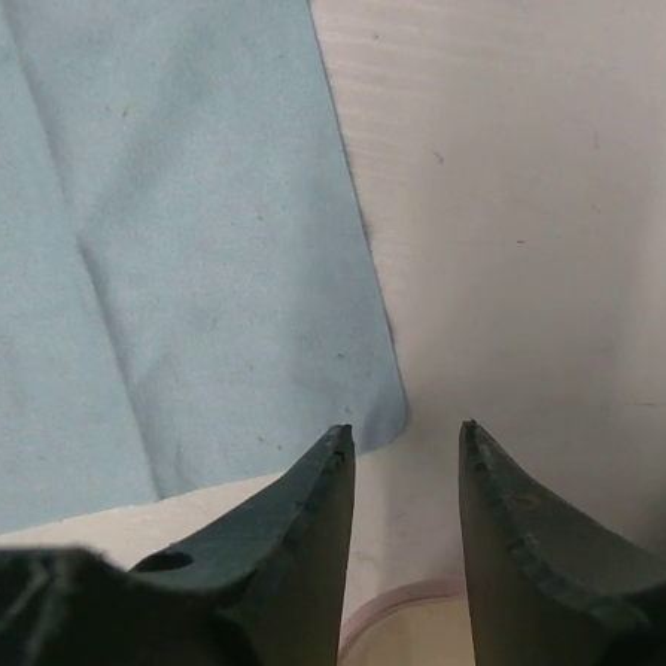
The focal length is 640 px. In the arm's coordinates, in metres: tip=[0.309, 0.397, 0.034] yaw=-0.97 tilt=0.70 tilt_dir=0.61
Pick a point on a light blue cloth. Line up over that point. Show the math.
Light blue cloth: at (64, 185)
Where the gripper would land: (400, 416)
Offset right in the picture: about -0.081 m
Offset up in the picture: about 0.058 m
Picture right, in the arm's axes = (cos(yaw), sin(yaw)) = (cos(-0.97), sin(-0.97)) = (0.565, -0.825)
Picture up, in the arm's axes = (-sin(yaw), cos(yaw)) = (0.825, 0.565)
Move = offset right * picture right + offset up * picture up = -0.081 * (0.565, -0.825) + 0.058 * (0.825, 0.565) = (0.002, 0.100) m
Target = tip + move = (0.309, 0.397) + (0.002, 0.100) = (0.311, 0.497) m
Length of the move = sqrt(0.002^2 + 0.100^2) = 0.100 m
Lined up before the move (within 0.02 m)? 0.100 >= 0.02, so no
